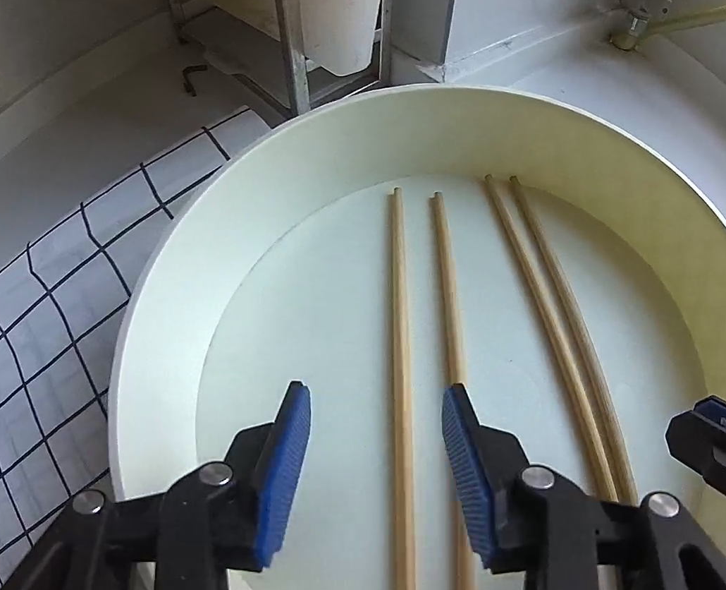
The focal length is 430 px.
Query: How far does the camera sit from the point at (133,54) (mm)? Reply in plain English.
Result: The z-distance from the camera to the point at (133,54) is 329 millimetres.
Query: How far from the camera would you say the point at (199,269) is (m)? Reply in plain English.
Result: From the viewpoint of this photo, the point at (199,269) is 0.173 metres away.
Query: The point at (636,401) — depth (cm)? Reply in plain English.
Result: From the viewpoint of this photo, the point at (636,401) is 18.1 centimetres away.
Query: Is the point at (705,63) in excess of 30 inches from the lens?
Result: nope
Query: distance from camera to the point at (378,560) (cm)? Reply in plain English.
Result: The point at (378,560) has a depth from the camera of 15.3 centimetres.
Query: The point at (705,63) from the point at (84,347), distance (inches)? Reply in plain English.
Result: From the point at (705,63) to the point at (84,347) it is 24.3 inches.
